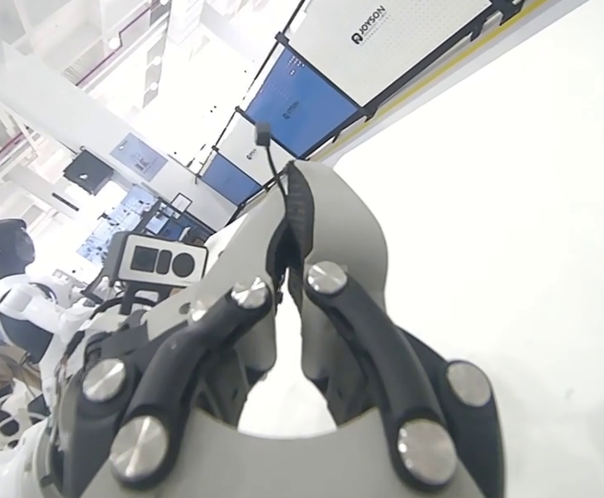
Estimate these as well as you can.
1. how about the surface at x=518, y=13, is it farther than 350 cm from the camera
No
2. how about the surface at x=215, y=349, is it farther than 3.9 cm from the camera
Yes
3. how about the surface at x=484, y=21, is it farther than 100 cm from the camera
Yes
4. how about the surface at x=396, y=492, is it farther than 10 cm from the camera
No
